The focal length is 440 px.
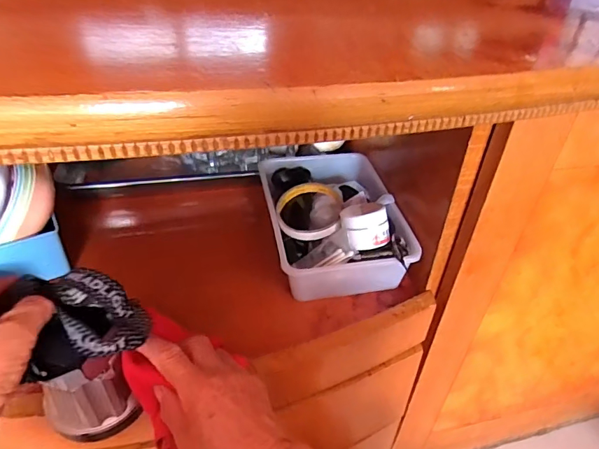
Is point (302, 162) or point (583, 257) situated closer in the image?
point (583, 257)

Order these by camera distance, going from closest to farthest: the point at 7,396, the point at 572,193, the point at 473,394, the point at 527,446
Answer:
the point at 7,396, the point at 572,193, the point at 473,394, the point at 527,446

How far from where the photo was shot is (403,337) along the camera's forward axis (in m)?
0.494

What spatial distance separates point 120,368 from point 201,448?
0.312ft

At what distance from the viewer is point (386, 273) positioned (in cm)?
49.8

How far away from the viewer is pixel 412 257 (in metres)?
0.491

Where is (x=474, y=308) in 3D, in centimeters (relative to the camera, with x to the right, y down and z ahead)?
(20.9, 10.0, 50.6)

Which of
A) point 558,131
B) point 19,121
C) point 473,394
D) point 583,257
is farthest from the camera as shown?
point 473,394

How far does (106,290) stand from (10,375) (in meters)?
0.078

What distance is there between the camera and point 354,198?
0.557m

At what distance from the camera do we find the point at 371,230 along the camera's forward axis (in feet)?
1.618

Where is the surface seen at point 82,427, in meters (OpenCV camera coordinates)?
(-0.170, 0.161, 0.363)

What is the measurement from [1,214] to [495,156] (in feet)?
1.595

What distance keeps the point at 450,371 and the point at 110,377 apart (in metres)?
0.430

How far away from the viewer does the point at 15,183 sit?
476mm

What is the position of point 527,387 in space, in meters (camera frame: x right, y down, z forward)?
(0.375, 0.268, 0.687)

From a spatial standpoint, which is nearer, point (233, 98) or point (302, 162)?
point (233, 98)

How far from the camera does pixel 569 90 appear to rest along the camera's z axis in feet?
0.969

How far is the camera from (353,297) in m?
0.511

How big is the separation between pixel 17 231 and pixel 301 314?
1.009 feet

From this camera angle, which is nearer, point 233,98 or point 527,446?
point 233,98

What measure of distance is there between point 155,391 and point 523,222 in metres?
0.373

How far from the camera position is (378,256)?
493 mm
